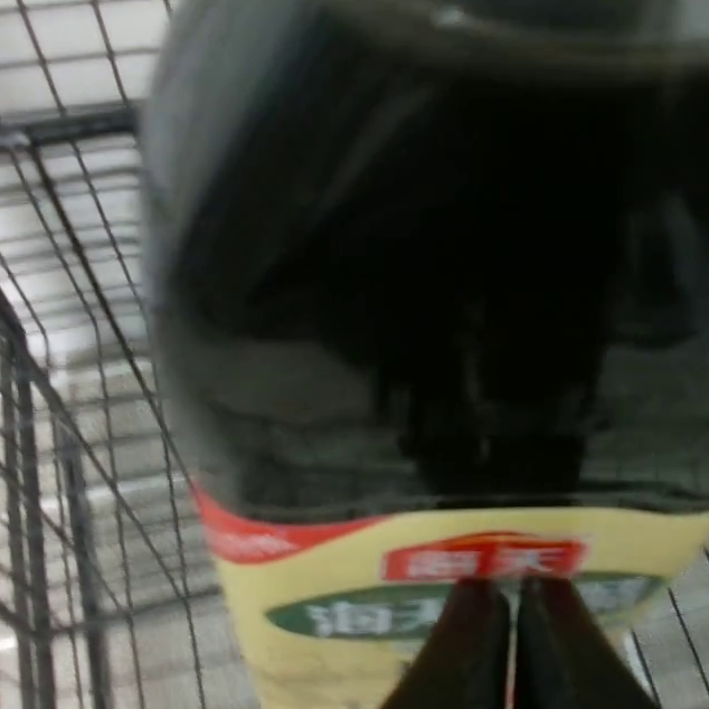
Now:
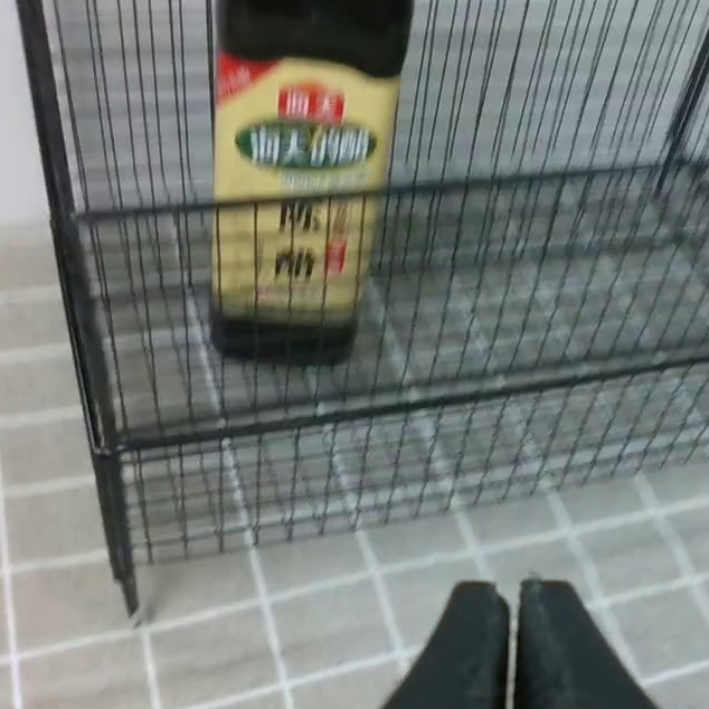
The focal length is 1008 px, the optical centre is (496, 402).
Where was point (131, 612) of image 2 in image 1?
out of view
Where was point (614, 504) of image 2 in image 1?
out of view
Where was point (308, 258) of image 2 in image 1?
hidden
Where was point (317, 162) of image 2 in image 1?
hidden
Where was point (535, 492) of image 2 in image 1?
out of view
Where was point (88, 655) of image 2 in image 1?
out of view
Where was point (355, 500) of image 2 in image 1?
out of view
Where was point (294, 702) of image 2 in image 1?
out of view
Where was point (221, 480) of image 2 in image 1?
out of view
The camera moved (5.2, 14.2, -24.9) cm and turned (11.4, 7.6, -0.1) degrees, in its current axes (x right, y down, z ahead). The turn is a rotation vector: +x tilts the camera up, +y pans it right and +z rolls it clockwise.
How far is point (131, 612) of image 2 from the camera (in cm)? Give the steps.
In image 1: out of view, so can't triangulate
Estimated depth: about 39.5 cm
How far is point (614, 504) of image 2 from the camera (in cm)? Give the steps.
In image 1: out of view, so can't triangulate
Estimated depth: about 49.5 cm
